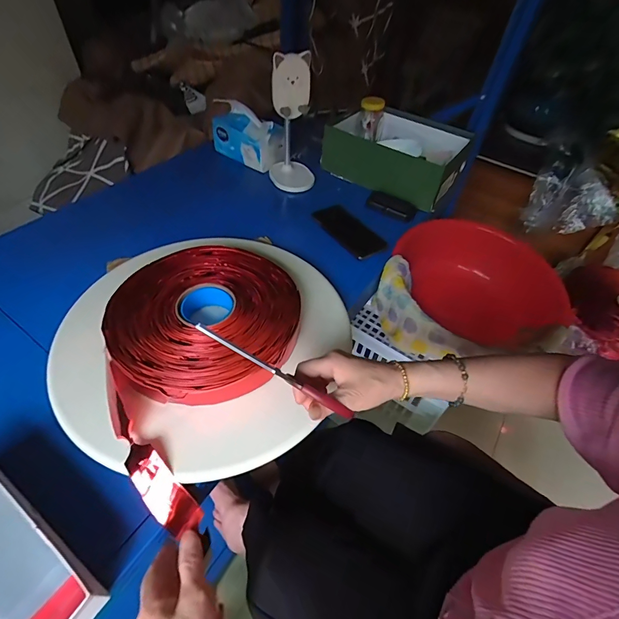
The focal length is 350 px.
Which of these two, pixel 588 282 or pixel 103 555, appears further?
pixel 588 282

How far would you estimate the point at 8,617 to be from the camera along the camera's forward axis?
0.312m

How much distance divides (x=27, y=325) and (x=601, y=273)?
4.974 ft

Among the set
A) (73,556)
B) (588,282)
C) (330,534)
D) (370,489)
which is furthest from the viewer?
(588,282)

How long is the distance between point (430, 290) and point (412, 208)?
225 mm

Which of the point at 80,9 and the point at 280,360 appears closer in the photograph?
the point at 280,360

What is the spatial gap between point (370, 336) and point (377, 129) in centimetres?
58.2

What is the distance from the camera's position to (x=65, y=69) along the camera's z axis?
47.04 inches

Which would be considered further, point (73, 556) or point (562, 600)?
point (73, 556)

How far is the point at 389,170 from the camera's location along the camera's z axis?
0.777 meters

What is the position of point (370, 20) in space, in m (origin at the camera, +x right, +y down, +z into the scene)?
(0.239, -1.133, 1.379)

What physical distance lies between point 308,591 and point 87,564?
0.843 feet

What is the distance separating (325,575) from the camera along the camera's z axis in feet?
1.446

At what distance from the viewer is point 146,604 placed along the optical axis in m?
0.310

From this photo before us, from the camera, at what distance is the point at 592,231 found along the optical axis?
1169 mm

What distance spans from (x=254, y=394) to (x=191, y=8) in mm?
1450

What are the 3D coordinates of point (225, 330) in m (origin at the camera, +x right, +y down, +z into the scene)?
(-0.111, 0.028, 0.465)

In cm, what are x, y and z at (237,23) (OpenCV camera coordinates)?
(-26.5, -105.6, 129.8)

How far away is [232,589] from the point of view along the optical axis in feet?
2.747

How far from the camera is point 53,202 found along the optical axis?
120.6 centimetres

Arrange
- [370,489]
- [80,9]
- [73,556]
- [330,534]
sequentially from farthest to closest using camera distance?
[80,9], [370,489], [330,534], [73,556]

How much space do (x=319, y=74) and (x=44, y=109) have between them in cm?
97.0

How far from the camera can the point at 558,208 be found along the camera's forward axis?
1235 millimetres
